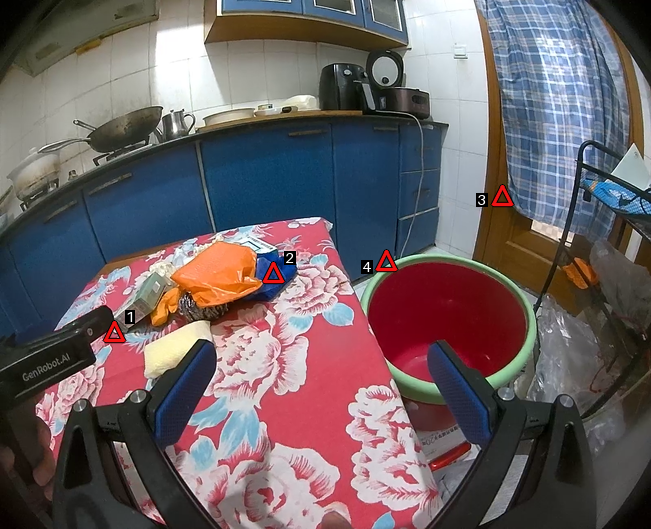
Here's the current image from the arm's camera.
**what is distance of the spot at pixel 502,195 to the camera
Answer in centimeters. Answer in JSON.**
{"result_cm": 100.9}

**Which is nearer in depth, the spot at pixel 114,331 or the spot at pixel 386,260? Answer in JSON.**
{"result": "spot at pixel 114,331"}

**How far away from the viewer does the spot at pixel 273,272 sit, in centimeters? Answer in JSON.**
{"result_cm": 31.2}

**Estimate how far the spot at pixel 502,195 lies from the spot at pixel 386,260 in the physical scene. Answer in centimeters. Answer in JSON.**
{"result_cm": 74.1}

